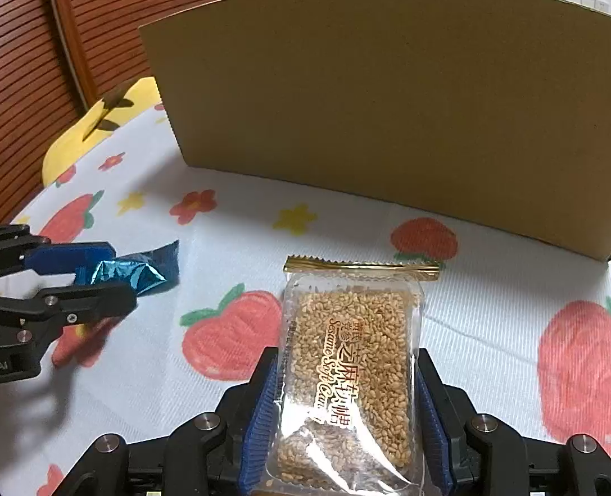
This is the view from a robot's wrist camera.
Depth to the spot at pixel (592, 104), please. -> about 9.2 cm
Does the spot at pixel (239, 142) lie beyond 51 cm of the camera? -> no
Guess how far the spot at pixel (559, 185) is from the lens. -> about 12.6 cm
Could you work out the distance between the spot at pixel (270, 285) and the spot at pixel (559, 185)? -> about 14.5 cm
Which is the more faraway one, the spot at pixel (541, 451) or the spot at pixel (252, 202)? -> the spot at pixel (252, 202)
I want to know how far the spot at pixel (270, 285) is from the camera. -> about 16.2 cm
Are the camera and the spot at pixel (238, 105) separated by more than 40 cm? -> no
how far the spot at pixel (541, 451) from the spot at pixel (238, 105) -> about 21.3 cm
